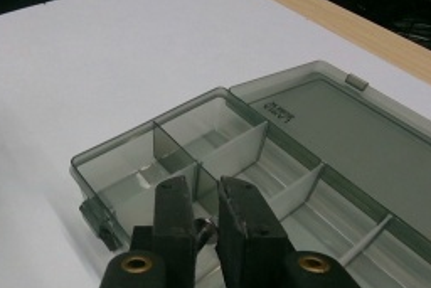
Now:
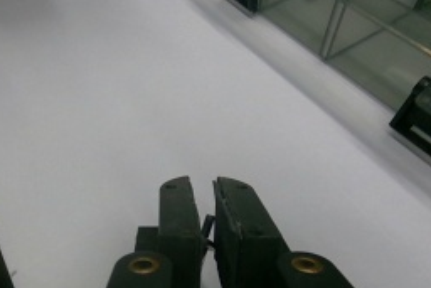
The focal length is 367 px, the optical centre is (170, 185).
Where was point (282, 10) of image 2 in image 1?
hidden
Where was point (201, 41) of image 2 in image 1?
[69, 277]
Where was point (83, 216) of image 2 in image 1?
out of view
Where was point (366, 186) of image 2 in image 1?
out of view
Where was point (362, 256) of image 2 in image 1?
out of view
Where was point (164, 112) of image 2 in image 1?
out of view
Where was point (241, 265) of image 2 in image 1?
on the gripper
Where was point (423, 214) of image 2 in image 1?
out of view
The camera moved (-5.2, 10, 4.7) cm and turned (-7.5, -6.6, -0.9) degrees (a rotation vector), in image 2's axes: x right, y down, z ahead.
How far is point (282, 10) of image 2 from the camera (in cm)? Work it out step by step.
Same point in image 1: hidden, so can't triangulate
Depth by eye ≈ 17.9 cm
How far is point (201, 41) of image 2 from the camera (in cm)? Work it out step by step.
Same point in image 1: (69, 277)
Lens distortion: small
Without the rotation = (69, 277) rotated by (7.5, 6.6, 0.9) degrees = (114, 224)
Disparity in y = 224 - 41 = 183 px
Pixels from centre = 224 - 185 = 39 px
Depth = (focal length × move down - pixels from centre × move ahead) / disparity = (367 × 10 - 39 × 4.7) / 183 = (3670 - 183.3) / 183 = 3486.7 / 183 = 19.1 cm
